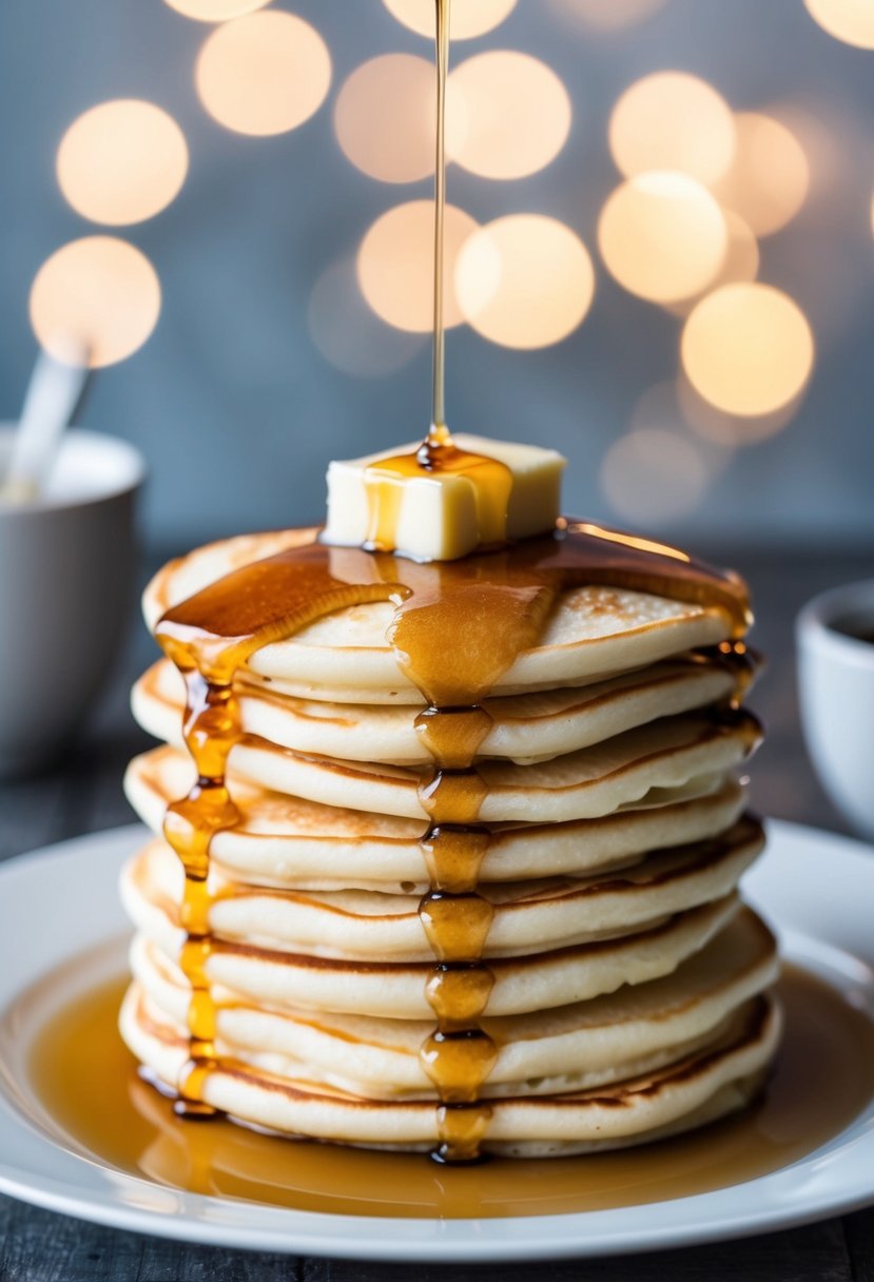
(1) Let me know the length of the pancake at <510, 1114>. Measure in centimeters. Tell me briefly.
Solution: 10.7 centimeters, roughly.
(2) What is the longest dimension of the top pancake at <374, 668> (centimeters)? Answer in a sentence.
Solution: That's around 10.1 centimeters.
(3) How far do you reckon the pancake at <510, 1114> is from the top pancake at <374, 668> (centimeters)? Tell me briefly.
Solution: Roughly 8.0 centimeters.
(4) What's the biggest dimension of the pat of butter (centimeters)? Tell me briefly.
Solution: 4.2 centimeters end to end.
